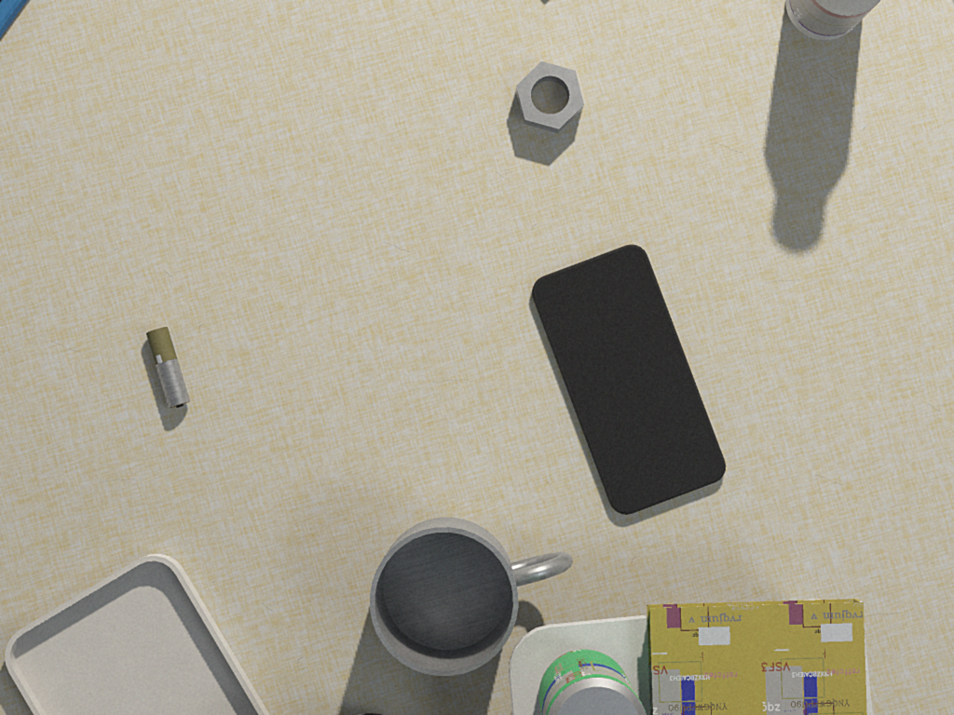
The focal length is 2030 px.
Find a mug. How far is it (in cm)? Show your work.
Position in the image: (451, 595)
Edges: (395, 657), (496, 538)
Apparent span = √((496 − 395)² + (657 − 538)²) = 156 px
Actual span ≈ 9.2 cm
Depth = focal length × actual span ÷ apparent span = 2030 × 9.2 ÷ 156 = 119.7 cm
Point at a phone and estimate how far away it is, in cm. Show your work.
Position in the image: (628, 379)
Edges: (584, 260), (673, 497)
Apparent span = √((673 − 584)² + (497 − 260)²) = 253 px
Actual span ≈ 16.0 cm
Depth = focal length × actual span ÷ apparent span = 2030 × 16.0 ÷ 253 = 128.4 cm
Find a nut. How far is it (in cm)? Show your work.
Position in the image: (553, 75)
Edges: (516, 88), (582, 106)
Apparent span = √((582 − 516)² + (106 − 88)²) = 68 px
Actual span ≈ 4.3 cm
Depth = focal length × actual span ÷ apparent span = 2030 × 4.3 ÷ 68 = 128.4 cm
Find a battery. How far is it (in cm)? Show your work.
Position in the image: (168, 367)
Edges: (156, 328), (180, 406)
Apparent span = √((180 − 156)² + (406 − 328)²) = 82 px
Actual span ≈ 5.1 cm
Depth = focal length × actual span ÷ apparent span = 2030 × 5.1 ÷ 82 = 126.3 cm
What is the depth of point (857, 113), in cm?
129.7
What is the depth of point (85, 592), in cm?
127.4
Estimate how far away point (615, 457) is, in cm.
128.4
